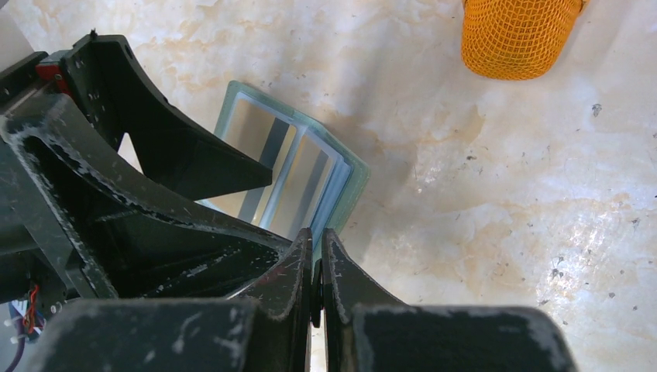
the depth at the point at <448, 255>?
19.6 centimeters.
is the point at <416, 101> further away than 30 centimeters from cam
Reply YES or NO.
NO.
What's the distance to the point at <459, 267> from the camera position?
19.4 centimeters.
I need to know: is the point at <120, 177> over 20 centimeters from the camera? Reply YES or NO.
NO.
